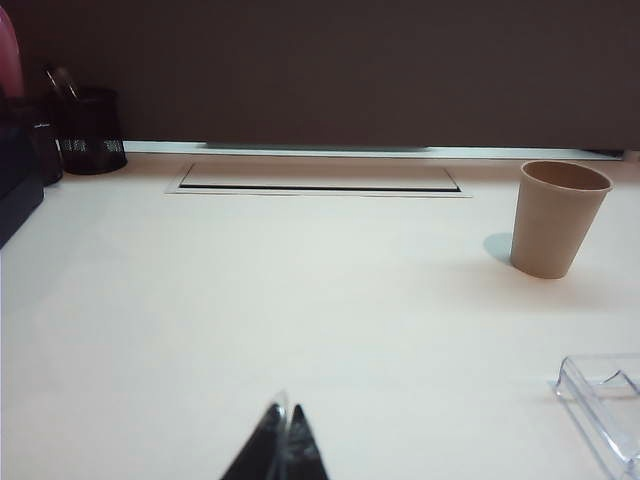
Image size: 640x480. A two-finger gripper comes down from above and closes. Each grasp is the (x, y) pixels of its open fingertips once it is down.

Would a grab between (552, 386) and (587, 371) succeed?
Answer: Yes

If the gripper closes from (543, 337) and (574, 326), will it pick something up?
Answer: No

